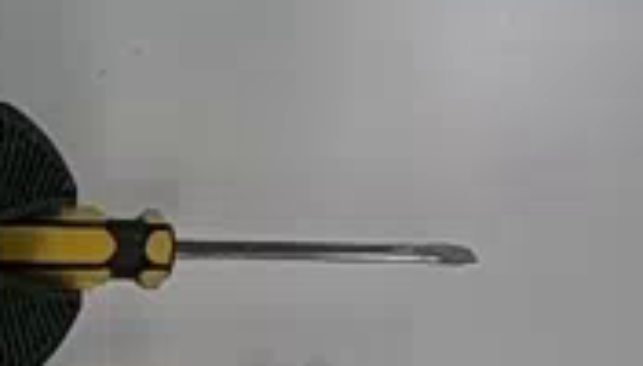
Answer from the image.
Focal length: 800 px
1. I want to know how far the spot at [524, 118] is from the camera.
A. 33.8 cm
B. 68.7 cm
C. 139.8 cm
A
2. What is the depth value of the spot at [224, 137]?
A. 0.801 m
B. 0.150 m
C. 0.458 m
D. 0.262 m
D
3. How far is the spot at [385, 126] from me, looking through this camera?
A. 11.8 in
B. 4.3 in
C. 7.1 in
A
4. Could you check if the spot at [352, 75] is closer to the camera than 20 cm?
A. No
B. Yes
A
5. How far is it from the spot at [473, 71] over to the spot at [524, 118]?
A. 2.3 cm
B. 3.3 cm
B
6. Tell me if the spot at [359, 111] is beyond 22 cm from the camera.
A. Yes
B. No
A
